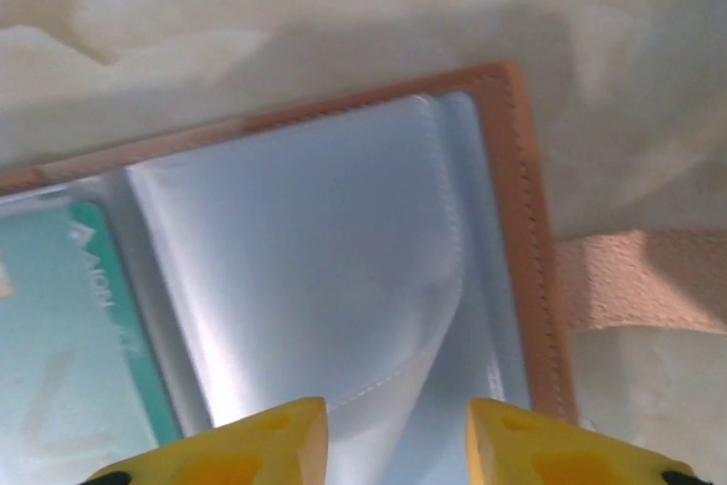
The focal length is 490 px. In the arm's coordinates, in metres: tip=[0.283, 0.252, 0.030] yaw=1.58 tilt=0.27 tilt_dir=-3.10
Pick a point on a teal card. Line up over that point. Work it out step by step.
Teal card: pixel (72, 321)
Spot straight below the gripper: (398, 389)
Gap right in the picture: about -0.068 m
Gap up in the picture: about 0.016 m
Picture right, in the arm's axes = (cos(yaw), sin(yaw)) = (cos(1.58), sin(1.58)) = (-0.009, 1.000)
Picture up, in the arm's axes = (-sin(yaw), cos(yaw)) = (-1.000, -0.009)
Move = gap right * picture right + gap up * picture up = -0.068 * (-0.009, 1.000) + 0.016 * (-1.000, -0.009) = (-0.015, -0.068) m
Target = tip + move = (0.283, 0.252) + (-0.015, -0.068) = (0.268, 0.184) m
Length of the move = sqrt((-0.015)^2 + (-0.068)^2) = 0.070 m
Already lined up (within 0.02 m)? 0.070 >= 0.02, so no
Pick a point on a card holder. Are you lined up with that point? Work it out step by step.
Card holder: pixel (322, 258)
Spot straight below the gripper: (398, 389)
Gap right in the picture: about -0.016 m
Gap up in the picture: about 0.029 m
Picture right, in the arm's axes = (cos(yaw), sin(yaw)) = (cos(1.58), sin(1.58)) = (-0.009, 1.000)
Picture up, in the arm's axes = (-sin(yaw), cos(yaw)) = (-1.000, -0.009)
Move = gap right * picture right + gap up * picture up = -0.016 * (-0.009, 1.000) + 0.029 * (-1.000, -0.009) = (-0.029, -0.016) m
Target = tip + move = (0.283, 0.252) + (-0.029, -0.016) = (0.254, 0.236) m
Length of the move = sqrt((-0.029)^2 + (-0.016)^2) = 0.033 m
Lined up (within 0.02 m)? 0.033 >= 0.02, so no
